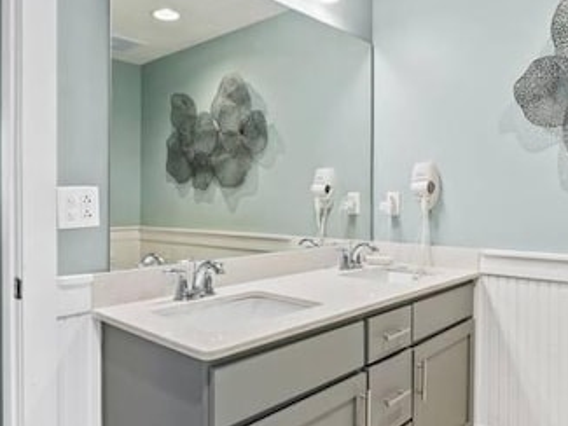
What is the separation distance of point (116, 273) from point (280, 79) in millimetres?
1211

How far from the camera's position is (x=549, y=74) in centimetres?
207

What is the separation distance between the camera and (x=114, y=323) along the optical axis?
141 centimetres

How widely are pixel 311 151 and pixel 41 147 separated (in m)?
1.33

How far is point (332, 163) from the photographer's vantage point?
2.51 metres

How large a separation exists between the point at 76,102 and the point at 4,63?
8.1 inches

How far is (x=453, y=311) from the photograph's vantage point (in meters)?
2.11

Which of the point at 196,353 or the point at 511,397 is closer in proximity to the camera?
the point at 196,353

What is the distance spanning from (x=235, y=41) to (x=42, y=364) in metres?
1.38

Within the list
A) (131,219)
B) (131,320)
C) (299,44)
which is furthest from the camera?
(299,44)

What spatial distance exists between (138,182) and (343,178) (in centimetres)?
118

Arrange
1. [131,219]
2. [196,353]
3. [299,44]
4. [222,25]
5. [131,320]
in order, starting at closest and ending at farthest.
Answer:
[196,353]
[131,320]
[131,219]
[222,25]
[299,44]

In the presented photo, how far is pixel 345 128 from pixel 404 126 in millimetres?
298

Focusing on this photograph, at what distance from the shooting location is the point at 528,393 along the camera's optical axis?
2.16 m

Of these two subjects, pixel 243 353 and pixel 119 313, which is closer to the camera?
pixel 243 353

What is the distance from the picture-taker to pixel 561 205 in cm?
207

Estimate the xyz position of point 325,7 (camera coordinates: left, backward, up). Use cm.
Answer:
(-20, -240, 98)

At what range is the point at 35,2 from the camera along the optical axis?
4.46 feet

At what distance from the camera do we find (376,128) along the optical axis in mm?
2660

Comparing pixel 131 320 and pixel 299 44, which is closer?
pixel 131 320

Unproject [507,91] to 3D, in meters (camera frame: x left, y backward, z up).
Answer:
(-0.97, -2.20, 0.53)

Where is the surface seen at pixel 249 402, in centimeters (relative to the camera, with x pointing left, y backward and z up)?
(9, -122, -46)

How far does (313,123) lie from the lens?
8.03 ft
